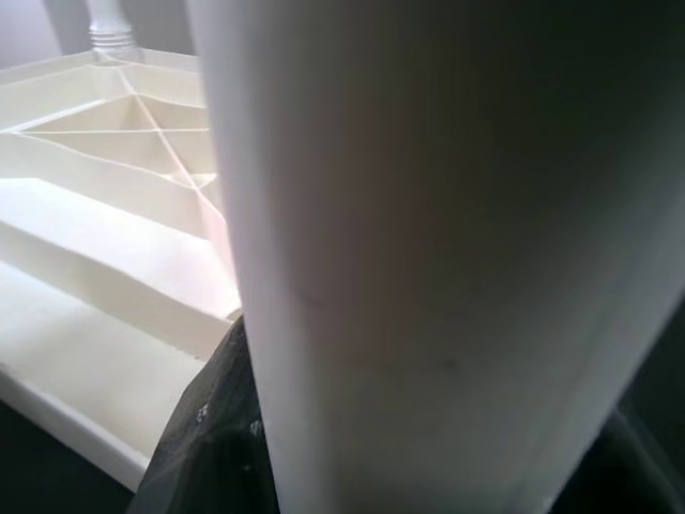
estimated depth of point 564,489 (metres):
0.062
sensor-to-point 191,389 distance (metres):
0.064
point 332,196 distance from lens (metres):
0.048
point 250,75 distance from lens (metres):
0.048
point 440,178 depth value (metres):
0.044
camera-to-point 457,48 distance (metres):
0.040
